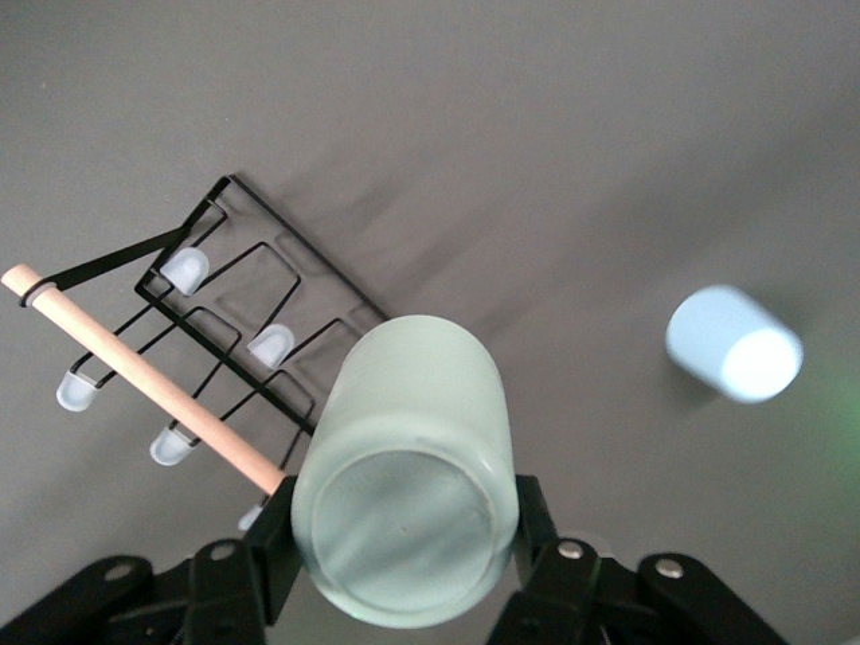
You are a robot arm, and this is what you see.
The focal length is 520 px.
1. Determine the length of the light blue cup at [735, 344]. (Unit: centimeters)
~10.2cm
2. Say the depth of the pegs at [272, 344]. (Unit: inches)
~11.6in
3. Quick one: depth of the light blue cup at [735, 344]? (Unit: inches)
~14.9in
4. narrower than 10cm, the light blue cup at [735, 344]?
yes
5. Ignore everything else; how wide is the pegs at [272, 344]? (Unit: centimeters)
~2.4cm
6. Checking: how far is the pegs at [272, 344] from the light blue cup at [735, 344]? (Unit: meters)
~0.323m
